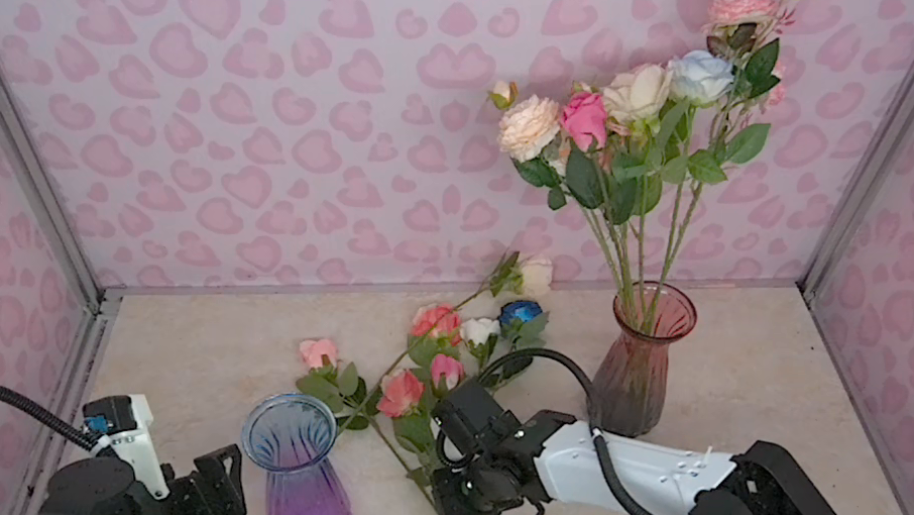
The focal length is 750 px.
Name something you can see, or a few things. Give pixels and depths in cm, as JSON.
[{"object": "cream white rose stem", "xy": [636, 95], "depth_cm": 79.5}, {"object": "peach rose stem", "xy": [529, 126], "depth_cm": 78.9}, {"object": "purple blue glass vase", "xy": [290, 435], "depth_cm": 85.0}, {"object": "red grey glass vase", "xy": [627, 383], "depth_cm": 98.6}, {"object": "white blue rose stem", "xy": [706, 80], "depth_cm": 79.9}, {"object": "dark pink rose stem", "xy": [584, 120], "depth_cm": 77.4}]
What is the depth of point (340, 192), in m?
1.132
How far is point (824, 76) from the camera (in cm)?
98.5
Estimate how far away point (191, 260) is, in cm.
122.4
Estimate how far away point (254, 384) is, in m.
1.121
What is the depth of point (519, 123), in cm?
79.2
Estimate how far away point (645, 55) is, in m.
0.972
